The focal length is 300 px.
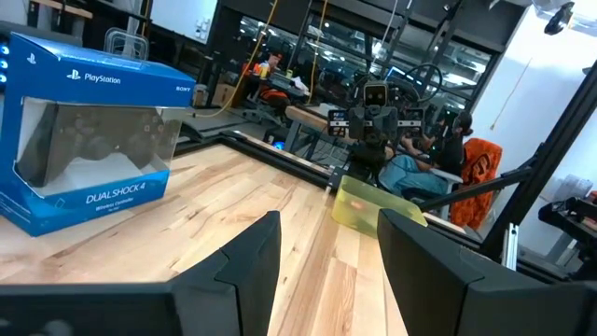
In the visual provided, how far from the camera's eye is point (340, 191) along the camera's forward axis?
611mm

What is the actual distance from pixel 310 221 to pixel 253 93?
387.2cm

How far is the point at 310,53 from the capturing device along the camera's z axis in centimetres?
434.8

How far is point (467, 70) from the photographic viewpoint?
4.184 metres

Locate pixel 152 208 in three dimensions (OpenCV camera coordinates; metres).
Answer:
(-0.206, 0.052, 0.415)

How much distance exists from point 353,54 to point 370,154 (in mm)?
4019

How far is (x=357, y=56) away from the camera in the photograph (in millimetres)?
4336

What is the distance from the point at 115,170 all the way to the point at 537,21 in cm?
481.0

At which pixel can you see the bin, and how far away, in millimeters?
[371, 206], 599 millimeters

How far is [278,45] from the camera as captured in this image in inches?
170.30

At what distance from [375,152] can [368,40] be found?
13.445ft

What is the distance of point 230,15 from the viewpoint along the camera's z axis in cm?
440.2

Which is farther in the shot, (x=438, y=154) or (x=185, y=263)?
(x=438, y=154)

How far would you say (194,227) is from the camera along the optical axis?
41.4cm

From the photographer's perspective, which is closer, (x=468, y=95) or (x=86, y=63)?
(x=86, y=63)

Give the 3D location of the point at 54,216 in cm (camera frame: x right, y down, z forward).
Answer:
(-25.3, 4.6, 30.6)

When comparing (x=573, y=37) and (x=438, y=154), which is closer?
(x=438, y=154)

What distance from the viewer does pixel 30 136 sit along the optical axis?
0.917 ft
